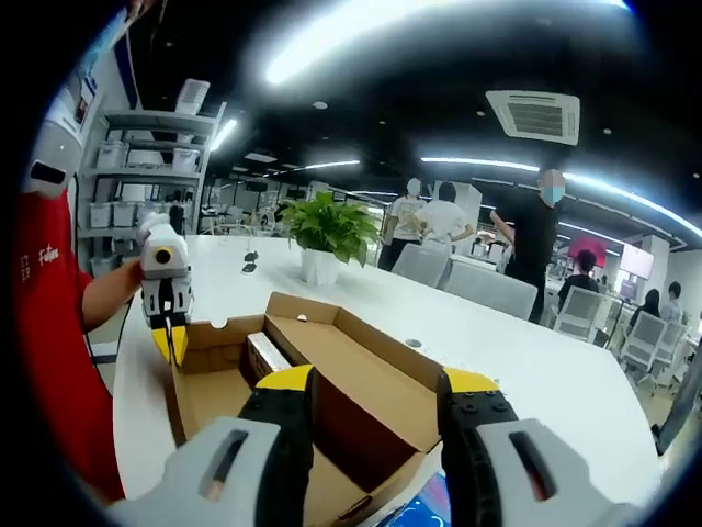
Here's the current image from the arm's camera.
The depth of the spot at <189, 223> is 157.8 centimeters.
The straight-line distance between the spot at <227, 131> and the white table at <527, 362> is 453.3 centimeters.
The range from the camera to the spot at <208, 378> is 25.2 centimeters.
The z-distance from the camera to the potted plant at <327, 236> is 74.8 centimeters.
